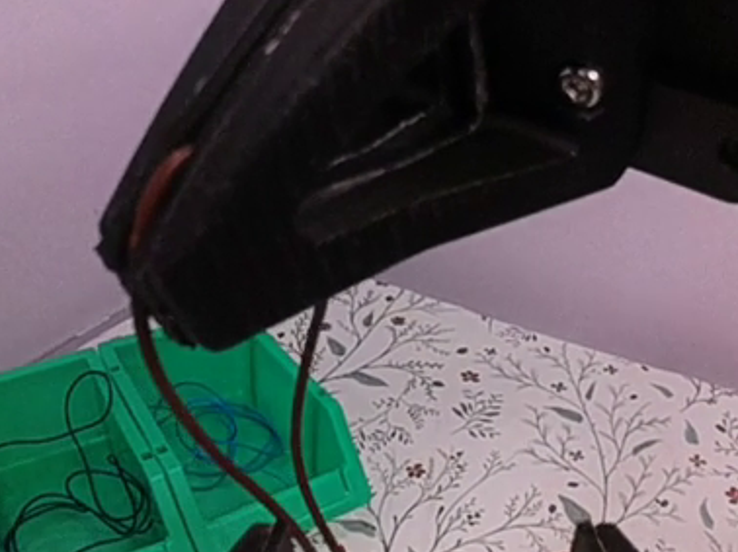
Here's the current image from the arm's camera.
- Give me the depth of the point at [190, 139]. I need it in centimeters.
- It's about 7 centimeters away.
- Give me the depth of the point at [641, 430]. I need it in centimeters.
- It's about 52 centimeters away.
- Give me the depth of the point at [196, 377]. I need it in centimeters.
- It's about 50 centimeters away.
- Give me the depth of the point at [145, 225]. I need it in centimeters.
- It's about 7 centimeters away.
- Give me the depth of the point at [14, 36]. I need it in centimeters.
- It's about 46 centimeters away.
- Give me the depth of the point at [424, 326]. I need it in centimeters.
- It's about 65 centimeters away.
